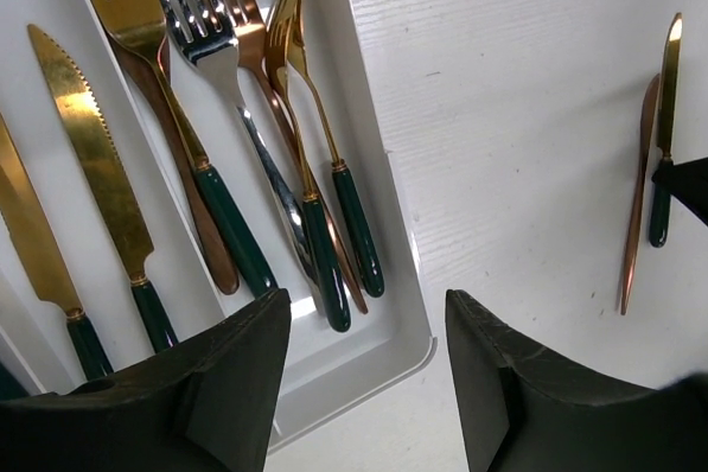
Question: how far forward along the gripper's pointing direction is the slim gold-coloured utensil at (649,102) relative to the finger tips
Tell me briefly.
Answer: Something like 10 inches.

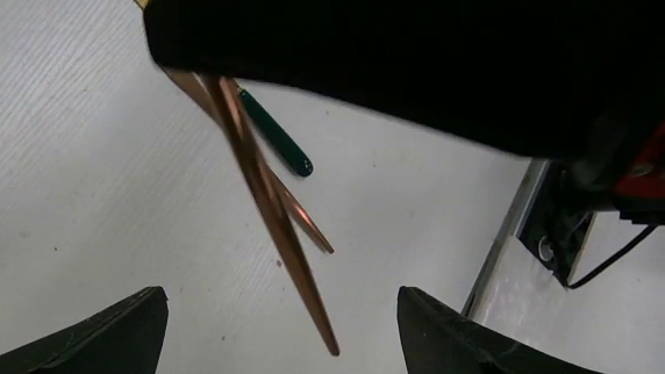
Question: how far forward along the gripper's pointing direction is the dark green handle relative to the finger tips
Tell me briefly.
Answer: Something like 8 inches.

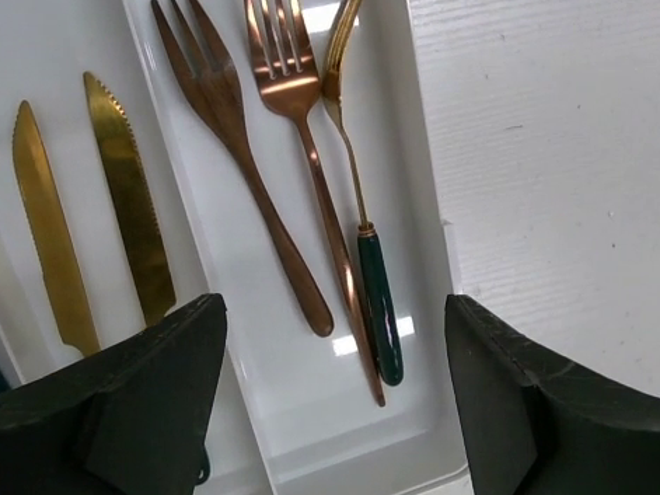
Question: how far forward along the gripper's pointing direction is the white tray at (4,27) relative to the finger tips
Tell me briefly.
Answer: Something like 4 inches.

